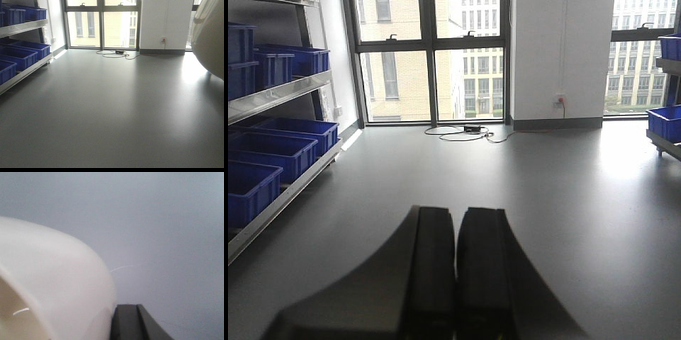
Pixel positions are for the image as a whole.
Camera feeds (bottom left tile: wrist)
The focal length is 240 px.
How long would a straight line from the spot at pixel (82,300) to the white bin at (46,294) be in centimeters? Answer in a sentence.
The spot at pixel (82,300) and the white bin at (46,294) sit about 1.9 cm from each other.

What depth does the camera see the white bin at (46,294) at in centimeters? Answer in a sentence.
The white bin at (46,294) lies at roughly 7.8 cm from the camera.

Estimate the camera's range to the spot at pixel (37,271). [centimeters] Answer in a sentence.
The spot at pixel (37,271) has a depth from the camera of 8.4 cm.

Taking 23 cm as the threshold, is the spot at pixel (82,300) beyond it from the camera? (Y/N)
N

Let me know the depth of the spot at pixel (58,260). [centimeters] Answer in a sentence.
The distance between the lens and the spot at pixel (58,260) is 9.8 cm.

At what distance from the camera does the spot at pixel (77,326) appear in centimeters? Answer in a sentence.
The z-distance from the camera to the spot at pixel (77,326) is 8.2 cm.

Estimate the distance that separates the spot at pixel (58,260) and the spot at pixel (11,236). [centimeters] Answer in a sentence.
The direct distance between the spot at pixel (58,260) and the spot at pixel (11,236) works out to 2.2 cm.

